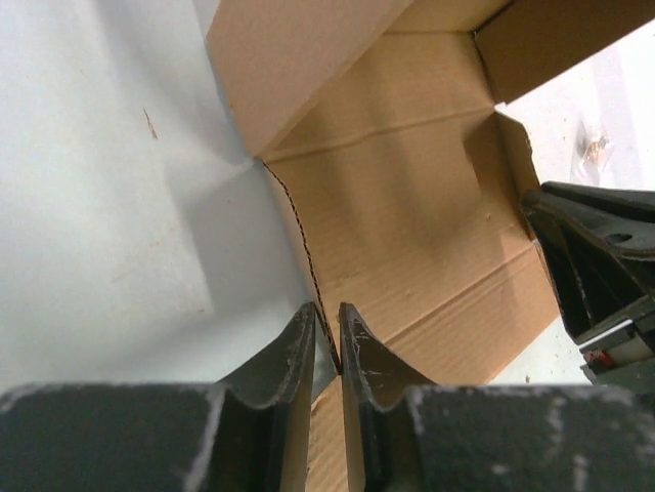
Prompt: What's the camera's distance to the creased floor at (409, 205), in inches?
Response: Roughly 7 inches.

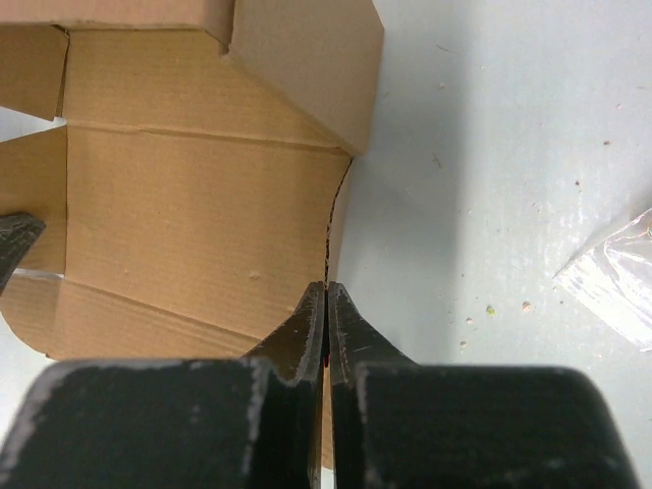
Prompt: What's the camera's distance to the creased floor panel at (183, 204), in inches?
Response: Roughly 8 inches.

